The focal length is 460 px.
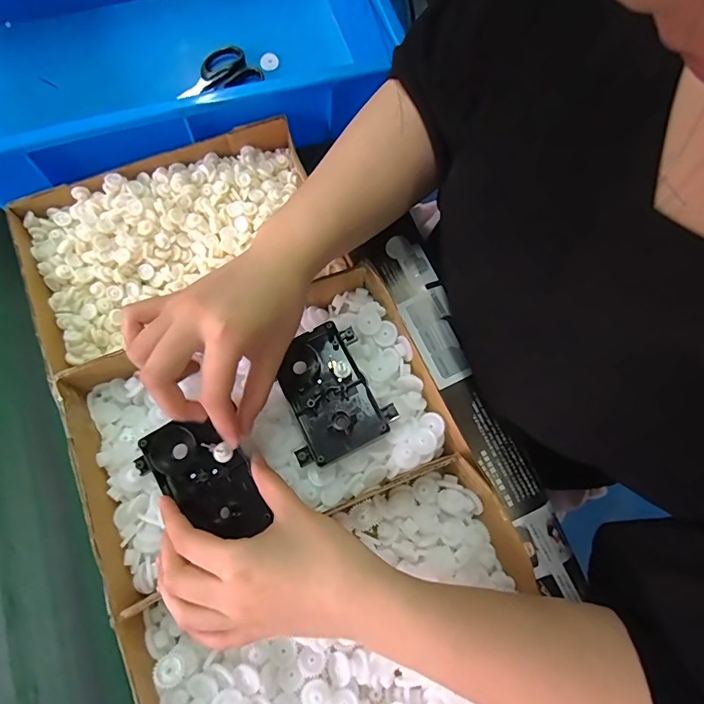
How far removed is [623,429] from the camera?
38.1 cm

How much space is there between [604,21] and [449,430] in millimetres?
339

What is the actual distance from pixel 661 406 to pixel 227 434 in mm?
341

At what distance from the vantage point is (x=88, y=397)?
367mm

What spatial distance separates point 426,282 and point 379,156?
4.94 inches

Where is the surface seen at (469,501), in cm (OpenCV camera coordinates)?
(9.0, 11.4, 34.9)

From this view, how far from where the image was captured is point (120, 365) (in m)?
0.355

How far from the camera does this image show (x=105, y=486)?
0.340 m

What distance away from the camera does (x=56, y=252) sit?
0.383 m

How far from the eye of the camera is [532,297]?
1.479ft

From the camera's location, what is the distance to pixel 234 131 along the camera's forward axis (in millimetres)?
417

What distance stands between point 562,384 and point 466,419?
104mm

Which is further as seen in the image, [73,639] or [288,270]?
[73,639]

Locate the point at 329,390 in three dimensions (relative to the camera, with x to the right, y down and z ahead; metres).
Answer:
(-0.018, 0.031, 0.360)

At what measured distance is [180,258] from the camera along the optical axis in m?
0.408

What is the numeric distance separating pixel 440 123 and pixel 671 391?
0.288 m

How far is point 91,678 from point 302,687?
0.162 metres

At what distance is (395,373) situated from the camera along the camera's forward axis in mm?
369

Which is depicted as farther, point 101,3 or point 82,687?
point 101,3

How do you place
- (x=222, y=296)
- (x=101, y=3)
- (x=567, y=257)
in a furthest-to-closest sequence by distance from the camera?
1. (x=101, y=3)
2. (x=567, y=257)
3. (x=222, y=296)

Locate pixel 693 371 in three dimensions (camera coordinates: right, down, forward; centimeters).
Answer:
(27.4, 1.6, 37.0)

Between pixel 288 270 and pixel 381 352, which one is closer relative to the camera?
pixel 288 270

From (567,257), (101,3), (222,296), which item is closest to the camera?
(222,296)
